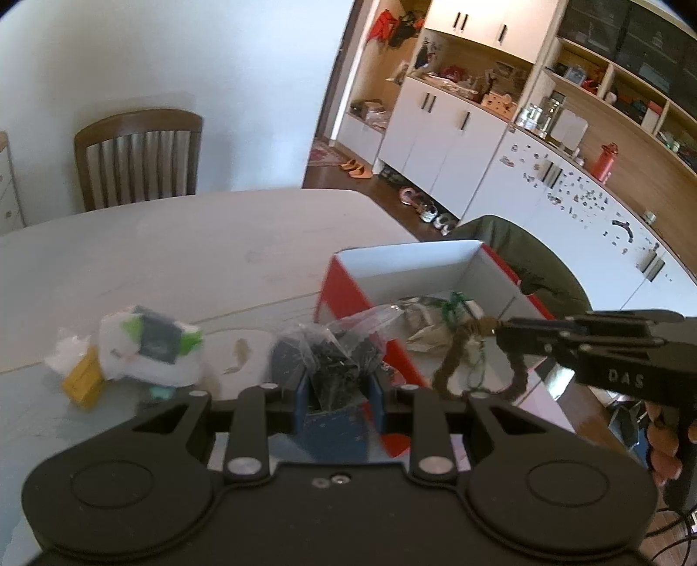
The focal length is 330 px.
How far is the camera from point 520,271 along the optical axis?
31.75 inches

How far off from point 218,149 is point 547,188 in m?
1.761

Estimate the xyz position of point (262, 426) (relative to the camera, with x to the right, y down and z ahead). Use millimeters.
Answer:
(-21, 34, 76)

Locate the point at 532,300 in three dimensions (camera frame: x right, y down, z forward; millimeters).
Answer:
(277, 12, 423)

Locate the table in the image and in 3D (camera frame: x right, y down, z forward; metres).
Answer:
[174, 244], at (-0.263, -0.074, 0.444)

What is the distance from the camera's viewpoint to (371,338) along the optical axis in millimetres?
144

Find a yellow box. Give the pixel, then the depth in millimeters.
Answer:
[83,379], 231 millimeters

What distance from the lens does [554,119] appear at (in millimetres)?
1581

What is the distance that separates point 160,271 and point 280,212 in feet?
0.845

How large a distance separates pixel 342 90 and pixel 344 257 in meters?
3.012

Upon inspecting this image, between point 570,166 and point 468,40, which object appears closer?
point 570,166

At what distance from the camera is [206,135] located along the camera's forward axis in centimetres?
105.9

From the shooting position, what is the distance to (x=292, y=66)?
3.371 feet

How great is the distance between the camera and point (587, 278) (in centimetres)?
148.4

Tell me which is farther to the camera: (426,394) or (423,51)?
(423,51)

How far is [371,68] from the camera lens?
8.347 feet

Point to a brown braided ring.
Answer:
(453, 362)

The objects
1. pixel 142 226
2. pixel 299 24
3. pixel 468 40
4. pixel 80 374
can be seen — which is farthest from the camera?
pixel 468 40

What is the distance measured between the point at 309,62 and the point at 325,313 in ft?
3.817

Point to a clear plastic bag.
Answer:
(336, 348)

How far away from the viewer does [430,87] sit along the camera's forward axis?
6.613ft

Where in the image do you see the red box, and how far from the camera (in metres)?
(349, 296), 0.334 metres
